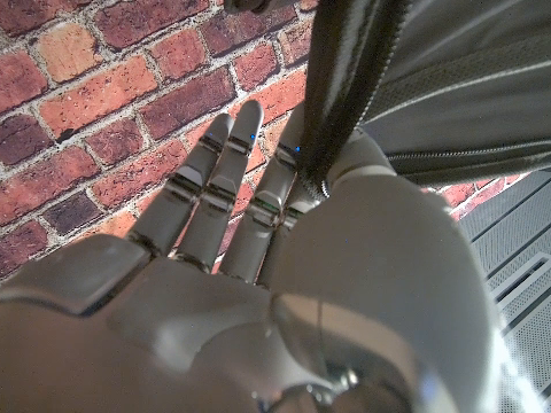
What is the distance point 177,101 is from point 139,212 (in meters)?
0.222

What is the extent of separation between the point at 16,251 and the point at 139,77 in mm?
377

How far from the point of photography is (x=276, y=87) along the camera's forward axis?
0.532 metres

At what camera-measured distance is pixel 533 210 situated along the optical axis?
1.692m

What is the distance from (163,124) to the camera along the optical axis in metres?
0.475

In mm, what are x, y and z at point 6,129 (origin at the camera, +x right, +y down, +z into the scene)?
(-433, -115, 376)

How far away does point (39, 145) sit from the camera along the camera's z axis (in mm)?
404

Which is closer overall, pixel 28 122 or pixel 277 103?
pixel 28 122

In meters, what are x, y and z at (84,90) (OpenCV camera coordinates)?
(-0.323, -0.181, 0.408)

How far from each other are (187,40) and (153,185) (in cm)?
25.5

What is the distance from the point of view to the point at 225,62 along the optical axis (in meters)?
0.483

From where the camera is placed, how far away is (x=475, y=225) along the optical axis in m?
1.723

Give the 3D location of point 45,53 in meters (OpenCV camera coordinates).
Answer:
(-0.358, -0.220, 0.372)

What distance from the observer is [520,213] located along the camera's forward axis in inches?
66.77

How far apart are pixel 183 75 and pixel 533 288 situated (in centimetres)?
178.3

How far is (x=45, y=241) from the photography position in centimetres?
45.0

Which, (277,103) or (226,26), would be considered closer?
(226,26)

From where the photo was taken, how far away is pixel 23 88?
37.2cm

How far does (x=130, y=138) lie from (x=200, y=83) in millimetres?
163

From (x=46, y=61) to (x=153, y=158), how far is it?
7.99 inches

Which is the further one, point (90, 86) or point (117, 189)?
point (117, 189)
